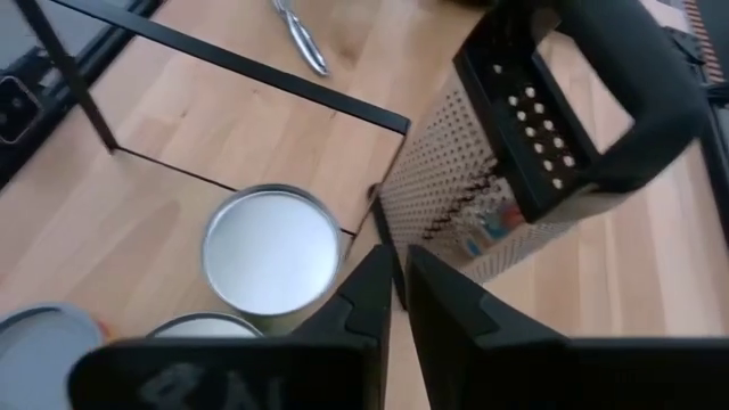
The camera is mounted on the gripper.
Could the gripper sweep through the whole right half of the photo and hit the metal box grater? yes
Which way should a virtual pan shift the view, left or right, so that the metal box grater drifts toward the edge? left
